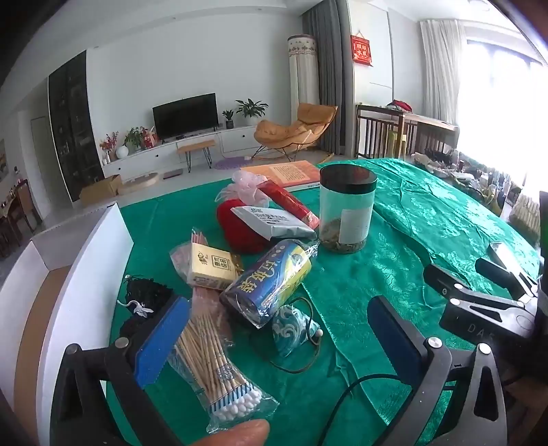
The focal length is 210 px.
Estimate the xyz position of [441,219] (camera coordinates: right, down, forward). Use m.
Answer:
(0.378, -0.038, 0.377)

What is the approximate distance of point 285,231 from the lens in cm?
31.1

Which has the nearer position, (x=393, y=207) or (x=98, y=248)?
(x=98, y=248)

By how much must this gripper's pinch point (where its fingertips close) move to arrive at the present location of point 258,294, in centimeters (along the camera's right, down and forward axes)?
(-1.7, 2.2, 7.1)

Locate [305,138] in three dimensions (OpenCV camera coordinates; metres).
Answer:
(0.275, -0.909, 1.807)

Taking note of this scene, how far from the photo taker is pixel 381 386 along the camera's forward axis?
0.507ft

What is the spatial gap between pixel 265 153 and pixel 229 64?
1.431 metres

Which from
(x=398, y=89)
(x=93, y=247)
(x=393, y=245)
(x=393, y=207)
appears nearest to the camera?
(x=93, y=247)

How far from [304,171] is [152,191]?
215.5 cm

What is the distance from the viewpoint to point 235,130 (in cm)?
255.8

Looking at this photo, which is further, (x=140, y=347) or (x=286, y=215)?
(x=286, y=215)

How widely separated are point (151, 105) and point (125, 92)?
19.85 inches

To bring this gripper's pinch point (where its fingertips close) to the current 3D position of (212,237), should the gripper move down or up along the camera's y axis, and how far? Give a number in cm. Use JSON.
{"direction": "up", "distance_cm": 3.3}

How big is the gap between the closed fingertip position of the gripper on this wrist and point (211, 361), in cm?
10.2

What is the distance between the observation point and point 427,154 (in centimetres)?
82.0

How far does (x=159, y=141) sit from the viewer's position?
2.412m

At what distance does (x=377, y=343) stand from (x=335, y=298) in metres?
0.079

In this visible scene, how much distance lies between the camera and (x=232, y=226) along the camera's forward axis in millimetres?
320

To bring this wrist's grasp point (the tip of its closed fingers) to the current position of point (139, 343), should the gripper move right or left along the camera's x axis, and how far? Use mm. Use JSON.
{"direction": "left", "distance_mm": 53}

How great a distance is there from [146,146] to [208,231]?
280.5cm

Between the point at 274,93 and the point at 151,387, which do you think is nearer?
the point at 151,387

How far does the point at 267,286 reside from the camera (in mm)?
209

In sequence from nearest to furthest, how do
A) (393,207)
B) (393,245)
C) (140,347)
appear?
(140,347) → (393,245) → (393,207)

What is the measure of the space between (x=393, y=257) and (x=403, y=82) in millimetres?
3253

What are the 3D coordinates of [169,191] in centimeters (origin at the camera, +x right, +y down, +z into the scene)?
(-113.5, -47.9, 202.2)

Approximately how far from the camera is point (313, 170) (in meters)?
0.558

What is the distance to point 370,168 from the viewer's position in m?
0.631
